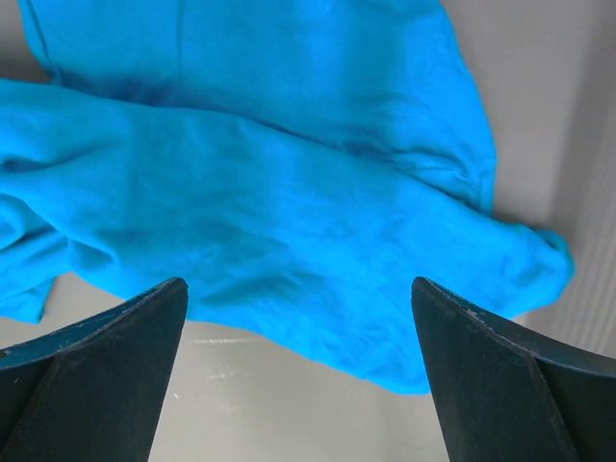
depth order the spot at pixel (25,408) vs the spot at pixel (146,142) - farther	the spot at pixel (146,142)
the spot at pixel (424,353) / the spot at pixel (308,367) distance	15.9 centimetres
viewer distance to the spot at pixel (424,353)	13.5 centimetres
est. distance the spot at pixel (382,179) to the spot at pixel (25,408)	16.3 centimetres
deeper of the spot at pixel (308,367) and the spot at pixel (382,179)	the spot at pixel (308,367)
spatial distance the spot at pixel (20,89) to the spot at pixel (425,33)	17.9 centimetres
